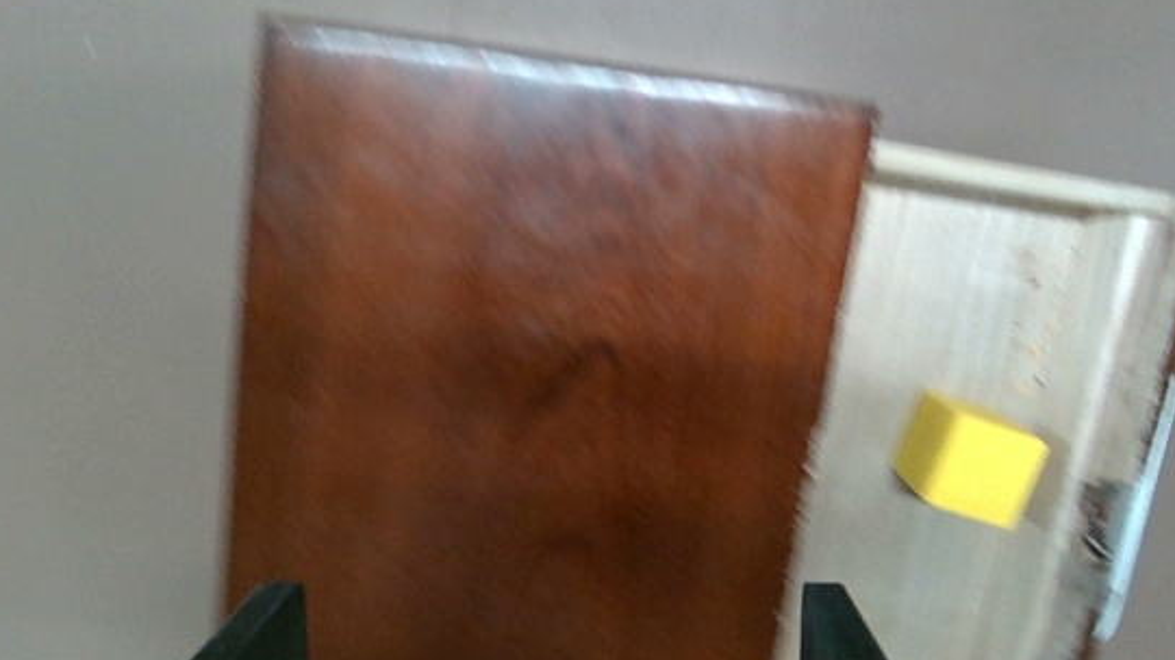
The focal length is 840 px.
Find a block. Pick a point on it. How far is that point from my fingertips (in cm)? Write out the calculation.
Where the fingertips would meet: pixel (555, 612), depth: about 16.4 cm
Block: pixel (965, 459), depth: about 41.6 cm
Forward = object depth - fingertip depth = 41.6 - 16.4 = 25.2 cm
Right of the fingertips: about 18.7 cm
Down from the fingertips: about 2.0 cm
Distance = sqrt(forward^2 + right^2 + down^2) = sqrt(25.2^2 + 18.7^2 + 2.0^2) = 31.4 cm
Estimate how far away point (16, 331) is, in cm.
57.5
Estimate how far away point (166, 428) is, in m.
0.585
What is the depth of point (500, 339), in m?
0.360
